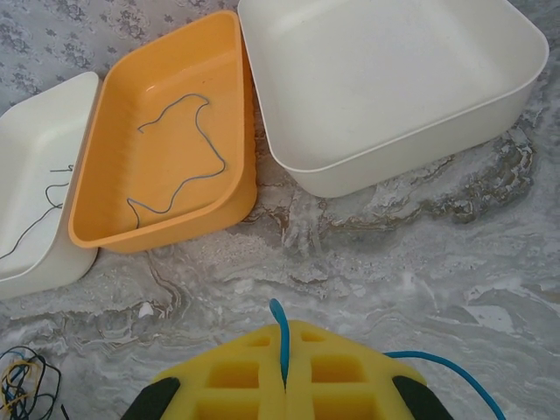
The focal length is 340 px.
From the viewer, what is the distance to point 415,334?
0.958 ft

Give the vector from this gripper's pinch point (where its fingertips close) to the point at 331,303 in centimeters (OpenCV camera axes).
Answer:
(4.7, 5.4, 23.7)

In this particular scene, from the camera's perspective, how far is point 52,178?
0.609m

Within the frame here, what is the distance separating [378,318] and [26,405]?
0.435 m

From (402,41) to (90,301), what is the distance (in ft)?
1.748

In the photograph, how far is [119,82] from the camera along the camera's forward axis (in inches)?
22.10

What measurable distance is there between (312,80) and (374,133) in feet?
0.436

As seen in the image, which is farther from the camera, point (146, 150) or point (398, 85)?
point (146, 150)

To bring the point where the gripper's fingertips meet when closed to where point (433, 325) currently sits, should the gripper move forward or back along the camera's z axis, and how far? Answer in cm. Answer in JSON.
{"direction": "forward", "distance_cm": 19.6}

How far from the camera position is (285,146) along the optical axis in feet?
1.303

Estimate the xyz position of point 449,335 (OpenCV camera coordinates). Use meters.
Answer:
(0.140, 0.104, 0.282)

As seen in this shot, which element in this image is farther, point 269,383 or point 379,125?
point 379,125

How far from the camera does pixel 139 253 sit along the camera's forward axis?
45.5cm

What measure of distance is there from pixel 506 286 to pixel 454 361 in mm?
76

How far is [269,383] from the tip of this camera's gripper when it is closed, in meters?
0.031

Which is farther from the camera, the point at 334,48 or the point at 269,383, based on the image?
the point at 334,48

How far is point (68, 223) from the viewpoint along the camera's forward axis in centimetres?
42.1

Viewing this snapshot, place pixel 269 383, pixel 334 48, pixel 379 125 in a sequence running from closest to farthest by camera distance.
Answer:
pixel 269 383
pixel 379 125
pixel 334 48

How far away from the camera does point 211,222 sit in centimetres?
37.7

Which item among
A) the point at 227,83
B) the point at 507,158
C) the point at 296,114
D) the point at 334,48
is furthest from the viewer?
the point at 227,83

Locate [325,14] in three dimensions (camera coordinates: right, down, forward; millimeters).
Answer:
(68, -299, 518)

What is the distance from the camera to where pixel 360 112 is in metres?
0.414

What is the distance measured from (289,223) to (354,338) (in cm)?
14.1

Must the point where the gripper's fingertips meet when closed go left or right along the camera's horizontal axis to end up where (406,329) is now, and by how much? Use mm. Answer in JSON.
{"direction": "right", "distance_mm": 108}

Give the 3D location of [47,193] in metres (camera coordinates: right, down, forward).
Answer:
(-0.409, -0.029, 0.592)

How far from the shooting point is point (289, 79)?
1.589 ft

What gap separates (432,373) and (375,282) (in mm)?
87
